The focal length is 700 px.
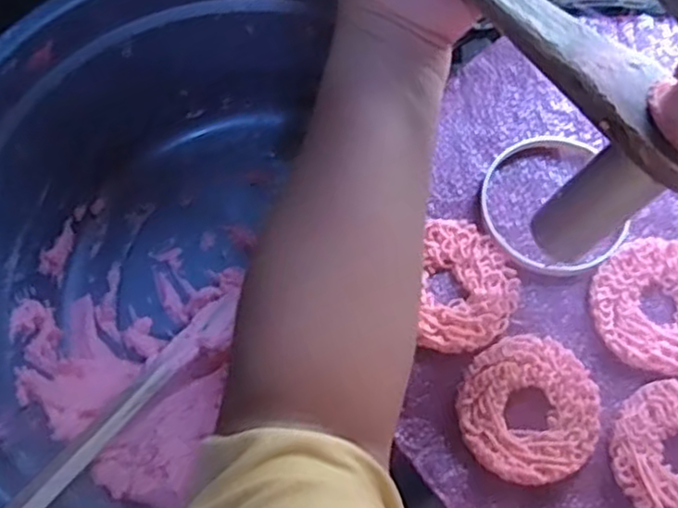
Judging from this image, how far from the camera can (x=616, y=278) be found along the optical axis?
0.406m

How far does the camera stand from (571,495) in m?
0.374

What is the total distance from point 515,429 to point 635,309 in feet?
0.329

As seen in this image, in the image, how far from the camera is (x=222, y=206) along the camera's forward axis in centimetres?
61.8

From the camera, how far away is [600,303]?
0.402m

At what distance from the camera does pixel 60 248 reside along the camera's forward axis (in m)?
0.589

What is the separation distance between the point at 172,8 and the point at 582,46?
1.083ft

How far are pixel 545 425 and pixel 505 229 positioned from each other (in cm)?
11.7

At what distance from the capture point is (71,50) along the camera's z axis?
19.91 inches

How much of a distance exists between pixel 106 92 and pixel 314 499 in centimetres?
42.3

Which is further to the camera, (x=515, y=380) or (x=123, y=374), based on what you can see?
(x=123, y=374)

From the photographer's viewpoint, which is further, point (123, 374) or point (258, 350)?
point (123, 374)

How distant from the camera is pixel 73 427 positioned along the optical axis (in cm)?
50.7

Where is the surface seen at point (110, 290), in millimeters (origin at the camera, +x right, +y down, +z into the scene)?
(-195, 31, 605)

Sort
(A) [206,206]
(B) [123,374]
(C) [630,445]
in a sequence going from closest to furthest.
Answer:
(C) [630,445]
(B) [123,374]
(A) [206,206]

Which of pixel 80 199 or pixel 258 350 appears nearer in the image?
pixel 258 350

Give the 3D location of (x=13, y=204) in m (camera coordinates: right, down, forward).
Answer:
(-0.242, -0.037, 0.527)

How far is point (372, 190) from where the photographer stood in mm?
292

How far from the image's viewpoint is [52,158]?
556 mm

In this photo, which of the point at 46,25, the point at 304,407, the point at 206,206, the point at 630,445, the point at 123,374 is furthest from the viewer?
the point at 206,206

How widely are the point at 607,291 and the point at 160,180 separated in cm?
39.6

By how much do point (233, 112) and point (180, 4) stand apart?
13.0cm

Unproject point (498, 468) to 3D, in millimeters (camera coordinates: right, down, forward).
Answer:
(85, 114, 371)
